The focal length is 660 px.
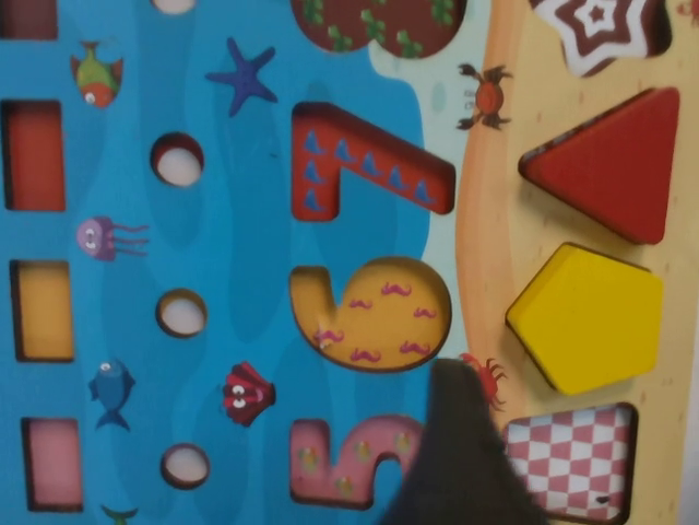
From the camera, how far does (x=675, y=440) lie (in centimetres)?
16.5

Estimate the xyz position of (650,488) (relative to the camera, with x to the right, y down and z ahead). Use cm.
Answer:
(7.4, 5.4, 16.7)

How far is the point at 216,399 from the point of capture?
159 mm

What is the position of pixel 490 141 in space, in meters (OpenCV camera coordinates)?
(0.031, -0.029, 0.150)

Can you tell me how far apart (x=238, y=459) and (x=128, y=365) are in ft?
0.114

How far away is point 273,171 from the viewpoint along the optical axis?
151 millimetres

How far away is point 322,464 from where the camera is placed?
0.537ft

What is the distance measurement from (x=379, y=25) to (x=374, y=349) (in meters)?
0.075

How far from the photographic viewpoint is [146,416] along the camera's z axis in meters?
0.160

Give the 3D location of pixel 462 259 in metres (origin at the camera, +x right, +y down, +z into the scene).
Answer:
(0.026, -0.002, 0.154)

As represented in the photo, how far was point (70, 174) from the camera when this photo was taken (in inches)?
5.96

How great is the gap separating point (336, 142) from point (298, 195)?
0.015m

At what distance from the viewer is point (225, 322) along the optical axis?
156 millimetres

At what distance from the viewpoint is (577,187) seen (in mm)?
146

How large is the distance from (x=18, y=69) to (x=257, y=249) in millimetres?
66

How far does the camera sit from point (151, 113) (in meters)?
0.149

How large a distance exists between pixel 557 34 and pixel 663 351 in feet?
0.255

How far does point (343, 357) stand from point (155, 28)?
86 mm
